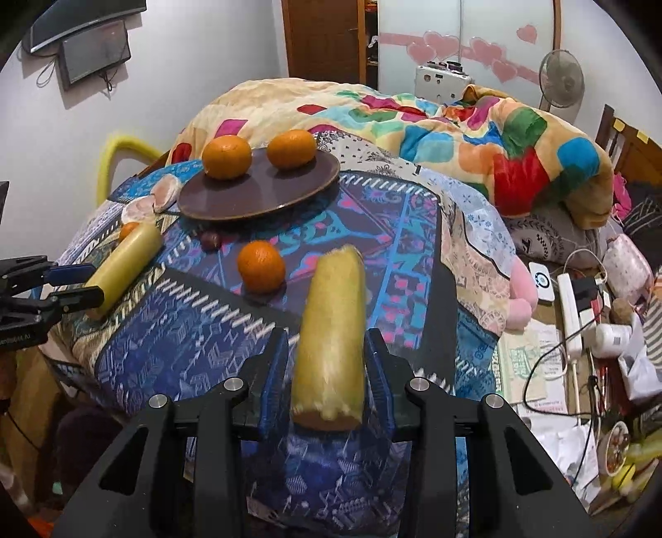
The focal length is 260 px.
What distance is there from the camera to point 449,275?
196mm

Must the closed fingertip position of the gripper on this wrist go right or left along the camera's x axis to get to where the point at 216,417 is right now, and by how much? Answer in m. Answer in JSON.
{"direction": "left", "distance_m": 0.031}

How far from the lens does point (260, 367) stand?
87 millimetres

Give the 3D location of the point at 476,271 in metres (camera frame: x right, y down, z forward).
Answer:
(0.252, -0.006, 0.370)

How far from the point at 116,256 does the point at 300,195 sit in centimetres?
19.6

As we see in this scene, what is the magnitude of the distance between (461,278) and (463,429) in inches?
11.98

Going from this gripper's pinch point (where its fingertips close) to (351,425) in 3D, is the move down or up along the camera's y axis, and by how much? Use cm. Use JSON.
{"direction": "down", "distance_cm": 3.3}

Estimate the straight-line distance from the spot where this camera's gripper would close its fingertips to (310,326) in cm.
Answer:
1.5

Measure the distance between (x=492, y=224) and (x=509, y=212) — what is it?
72mm

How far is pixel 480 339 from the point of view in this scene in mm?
307

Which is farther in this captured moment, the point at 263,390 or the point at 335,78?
the point at 335,78

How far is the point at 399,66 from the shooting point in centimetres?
135.7

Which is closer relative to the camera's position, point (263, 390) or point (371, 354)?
point (263, 390)

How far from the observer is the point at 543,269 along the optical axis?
0.405m

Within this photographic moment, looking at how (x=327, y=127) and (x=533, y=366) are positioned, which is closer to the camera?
(x=533, y=366)

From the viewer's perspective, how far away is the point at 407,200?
0.250m

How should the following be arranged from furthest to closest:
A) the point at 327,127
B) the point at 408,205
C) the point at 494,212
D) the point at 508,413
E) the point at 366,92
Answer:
1. the point at 366,92
2. the point at 327,127
3. the point at 494,212
4. the point at 408,205
5. the point at 508,413

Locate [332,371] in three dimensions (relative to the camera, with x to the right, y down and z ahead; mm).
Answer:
(4, 41, 103)

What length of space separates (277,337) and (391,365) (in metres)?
0.049

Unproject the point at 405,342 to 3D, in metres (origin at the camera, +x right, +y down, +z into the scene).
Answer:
(0.052, 0.043, 0.151)

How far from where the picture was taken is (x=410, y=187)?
26.5 cm

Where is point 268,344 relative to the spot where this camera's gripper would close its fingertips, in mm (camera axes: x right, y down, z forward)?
(-24, -8, -27)

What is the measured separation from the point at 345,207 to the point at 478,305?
0.843 ft

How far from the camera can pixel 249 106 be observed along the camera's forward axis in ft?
2.065

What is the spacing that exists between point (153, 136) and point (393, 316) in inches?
64.07

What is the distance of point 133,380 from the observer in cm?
13.2

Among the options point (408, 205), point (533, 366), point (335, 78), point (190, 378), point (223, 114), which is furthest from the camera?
point (335, 78)
